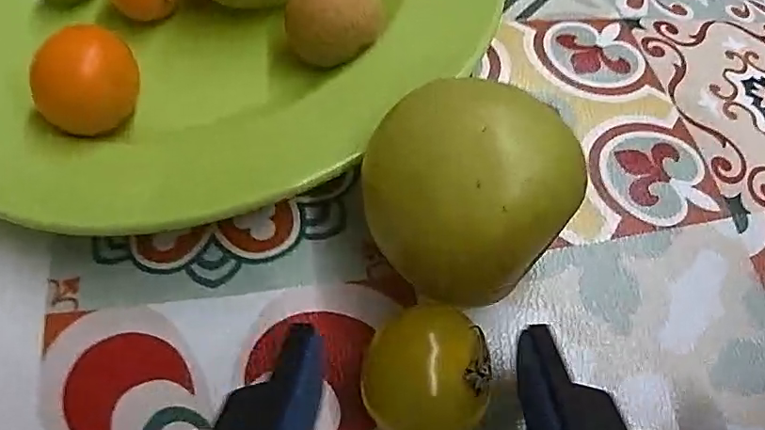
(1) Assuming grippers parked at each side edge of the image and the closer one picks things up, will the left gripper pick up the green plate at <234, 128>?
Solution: Yes
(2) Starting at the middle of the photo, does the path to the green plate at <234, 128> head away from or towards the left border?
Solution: Towards
